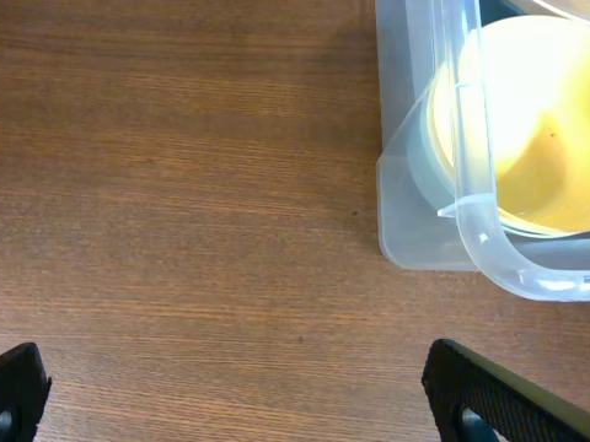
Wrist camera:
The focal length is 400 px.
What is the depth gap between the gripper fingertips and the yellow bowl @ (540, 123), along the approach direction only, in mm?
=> Approximately 180 mm.
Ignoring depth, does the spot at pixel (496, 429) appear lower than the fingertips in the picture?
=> Yes.
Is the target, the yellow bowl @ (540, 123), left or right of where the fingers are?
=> I'd say right.
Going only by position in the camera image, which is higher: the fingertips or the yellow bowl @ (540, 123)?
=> The yellow bowl @ (540, 123) is higher in the camera image.
